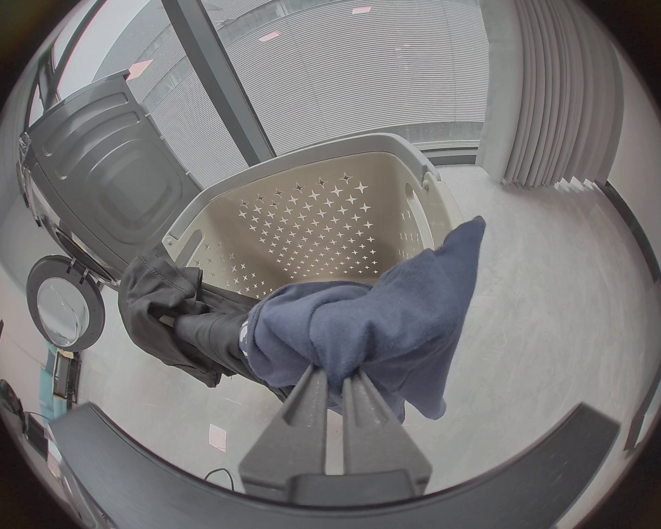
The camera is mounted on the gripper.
> How far from the camera would you say the spot at pixel (476, 213) is in centimeters? Number only.
50.7
> What is the distance between the camera and the spot at pixel (206, 205) in centimeters? Number only.
29.3
> What's the depth to the spot at pixel (350, 185) in centimeters? Number only.
26.7
> Please verify whether the lens is less than 20 centimetres from the spot at pixel (375, 102).
No.
> I want to know how far the spot at pixel (242, 249) is from the camera. Answer in centimeters. Number only.
38.3
